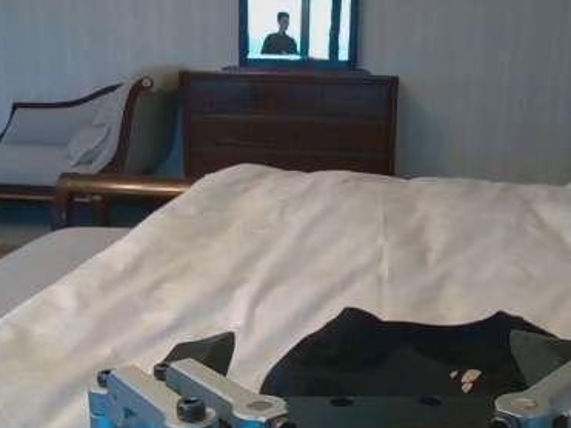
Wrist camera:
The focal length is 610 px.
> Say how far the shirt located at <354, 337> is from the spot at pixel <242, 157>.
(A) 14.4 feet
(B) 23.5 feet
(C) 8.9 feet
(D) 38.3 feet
(C) 8.9 feet
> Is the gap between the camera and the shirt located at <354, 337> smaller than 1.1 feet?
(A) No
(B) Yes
(A) No
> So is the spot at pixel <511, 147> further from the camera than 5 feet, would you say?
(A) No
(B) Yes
(B) Yes
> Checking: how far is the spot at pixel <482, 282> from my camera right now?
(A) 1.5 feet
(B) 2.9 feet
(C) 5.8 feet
(B) 2.9 feet
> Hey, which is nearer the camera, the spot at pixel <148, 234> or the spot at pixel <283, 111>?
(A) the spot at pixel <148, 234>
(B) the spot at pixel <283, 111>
(A) the spot at pixel <148, 234>
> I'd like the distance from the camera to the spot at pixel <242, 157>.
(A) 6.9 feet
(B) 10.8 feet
(B) 10.8 feet
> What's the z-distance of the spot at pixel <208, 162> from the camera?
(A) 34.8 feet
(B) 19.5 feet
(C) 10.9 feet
(C) 10.9 feet
